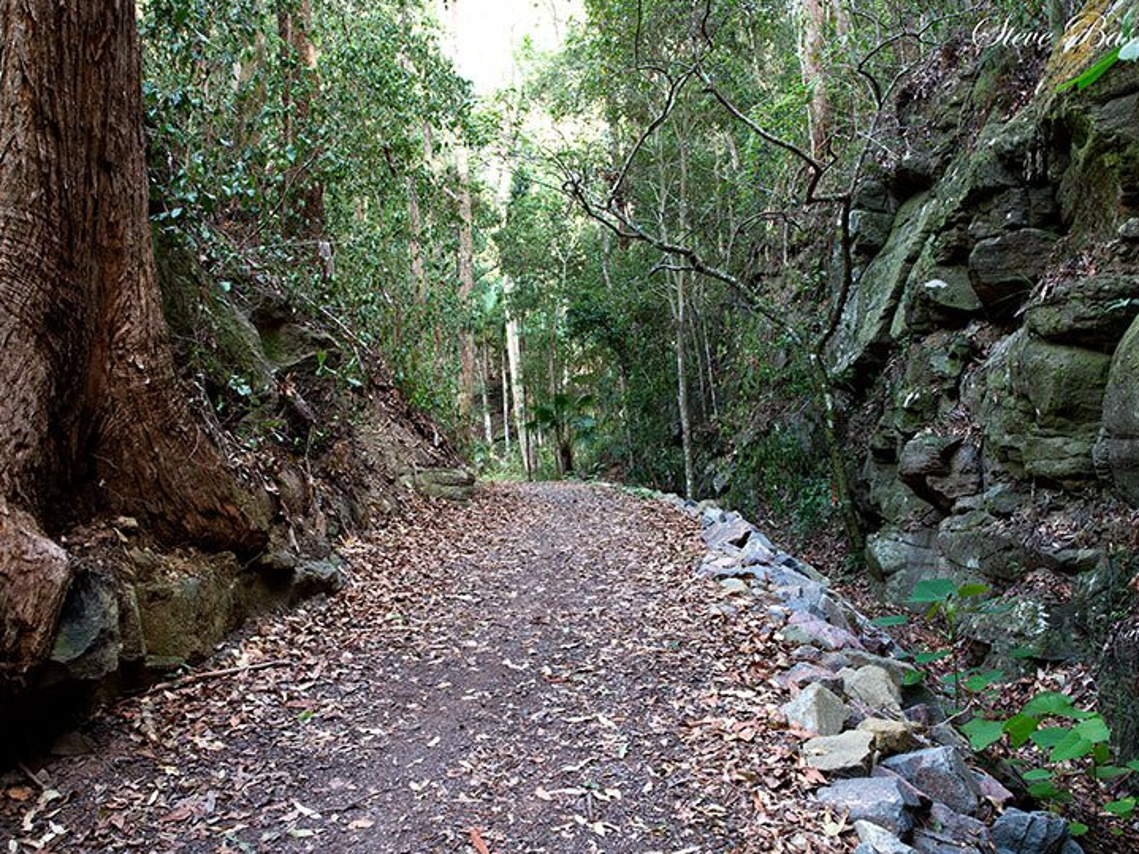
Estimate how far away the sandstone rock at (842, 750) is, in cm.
358.0
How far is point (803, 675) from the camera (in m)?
4.391
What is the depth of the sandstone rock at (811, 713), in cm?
392.2
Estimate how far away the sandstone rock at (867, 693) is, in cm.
445.3
